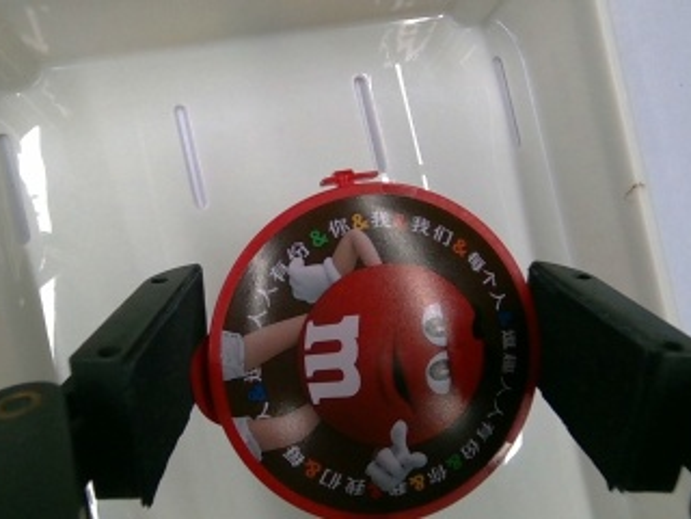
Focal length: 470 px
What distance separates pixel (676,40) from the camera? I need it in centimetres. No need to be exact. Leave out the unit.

20

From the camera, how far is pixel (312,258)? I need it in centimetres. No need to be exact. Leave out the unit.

7

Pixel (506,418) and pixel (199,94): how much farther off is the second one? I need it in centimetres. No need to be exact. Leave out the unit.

8

